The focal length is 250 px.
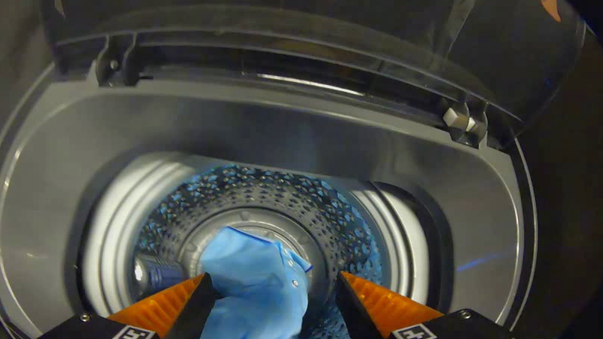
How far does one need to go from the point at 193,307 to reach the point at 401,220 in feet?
0.533

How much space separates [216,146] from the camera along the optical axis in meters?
0.142

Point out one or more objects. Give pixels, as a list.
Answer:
- drum (274,198)
- top-loading washing machine (40,198)
- crumpled blue garment (255,296)

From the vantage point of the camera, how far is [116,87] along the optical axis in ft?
0.322

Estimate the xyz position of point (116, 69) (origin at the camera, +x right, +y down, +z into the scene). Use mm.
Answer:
(-102, -67, 99)

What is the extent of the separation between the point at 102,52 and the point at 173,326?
0.167 m

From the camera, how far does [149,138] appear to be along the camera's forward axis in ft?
0.430

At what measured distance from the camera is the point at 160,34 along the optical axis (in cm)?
9.4

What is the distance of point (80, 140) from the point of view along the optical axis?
0.104 meters

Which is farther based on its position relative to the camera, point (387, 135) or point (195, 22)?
point (387, 135)

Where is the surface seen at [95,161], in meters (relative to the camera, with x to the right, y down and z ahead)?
(-0.135, -0.008, 0.121)

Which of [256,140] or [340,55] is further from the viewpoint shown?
[256,140]

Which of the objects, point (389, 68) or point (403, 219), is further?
point (403, 219)

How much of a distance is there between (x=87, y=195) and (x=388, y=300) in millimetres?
202

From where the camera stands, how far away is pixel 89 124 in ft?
0.338

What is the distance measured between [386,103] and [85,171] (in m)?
0.196

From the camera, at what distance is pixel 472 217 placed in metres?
0.149

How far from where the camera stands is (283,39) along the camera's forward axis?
4.08 inches
